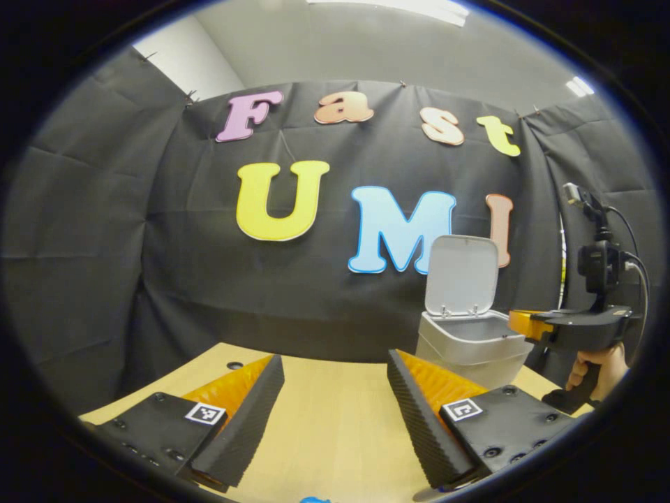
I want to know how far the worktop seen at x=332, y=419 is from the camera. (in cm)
31.1
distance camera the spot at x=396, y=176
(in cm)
59.1
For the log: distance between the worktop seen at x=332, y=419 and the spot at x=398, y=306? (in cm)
37.7
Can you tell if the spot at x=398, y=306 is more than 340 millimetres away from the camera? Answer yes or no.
Yes
